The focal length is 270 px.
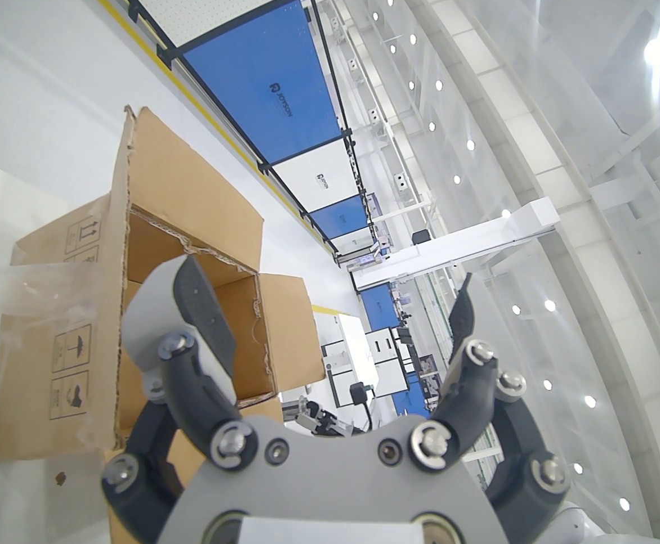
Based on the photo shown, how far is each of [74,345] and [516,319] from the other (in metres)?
7.480

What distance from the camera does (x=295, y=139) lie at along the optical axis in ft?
9.374

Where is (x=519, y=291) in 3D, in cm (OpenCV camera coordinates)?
(431.8, 44.0, 598.8)

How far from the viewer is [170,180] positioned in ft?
1.084

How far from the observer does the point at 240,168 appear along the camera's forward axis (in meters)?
2.585

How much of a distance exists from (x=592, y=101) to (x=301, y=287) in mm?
5818

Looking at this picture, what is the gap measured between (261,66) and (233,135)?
75.3 cm

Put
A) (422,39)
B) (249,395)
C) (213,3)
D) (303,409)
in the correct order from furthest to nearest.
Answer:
(422,39) > (213,3) > (303,409) > (249,395)

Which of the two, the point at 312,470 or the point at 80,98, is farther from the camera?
the point at 80,98

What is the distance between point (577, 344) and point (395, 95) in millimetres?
7158

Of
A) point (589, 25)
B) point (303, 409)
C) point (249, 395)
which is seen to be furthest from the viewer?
point (589, 25)

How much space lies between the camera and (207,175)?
0.397 metres

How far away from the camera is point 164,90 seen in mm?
1705

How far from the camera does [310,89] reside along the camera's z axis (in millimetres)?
2349

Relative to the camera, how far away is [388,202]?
6677mm

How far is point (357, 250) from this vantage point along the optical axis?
5.986 metres

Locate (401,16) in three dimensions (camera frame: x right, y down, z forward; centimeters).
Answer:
(174.9, -632.6, 610.2)

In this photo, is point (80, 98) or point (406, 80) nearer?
point (80, 98)

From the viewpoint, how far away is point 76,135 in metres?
1.022

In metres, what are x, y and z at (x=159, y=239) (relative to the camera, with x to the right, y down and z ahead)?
(-0.222, -0.042, 0.346)

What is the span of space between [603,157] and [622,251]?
5.399ft

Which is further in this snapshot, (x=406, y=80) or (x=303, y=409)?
(x=406, y=80)

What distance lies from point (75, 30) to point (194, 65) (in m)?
0.950
